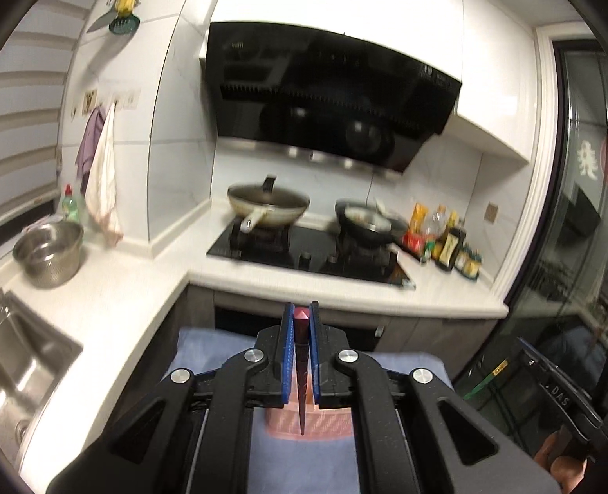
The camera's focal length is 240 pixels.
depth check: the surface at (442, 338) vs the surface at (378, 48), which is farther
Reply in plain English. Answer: The farther one is the surface at (442, 338).
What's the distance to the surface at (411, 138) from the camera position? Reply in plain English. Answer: 0.876m.
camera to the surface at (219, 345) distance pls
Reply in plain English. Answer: 0.509m from the camera.
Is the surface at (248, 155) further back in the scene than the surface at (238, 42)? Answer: Yes.
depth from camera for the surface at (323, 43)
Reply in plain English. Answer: That's 0.554m.
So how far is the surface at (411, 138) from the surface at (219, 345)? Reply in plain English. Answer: About 1.020m.
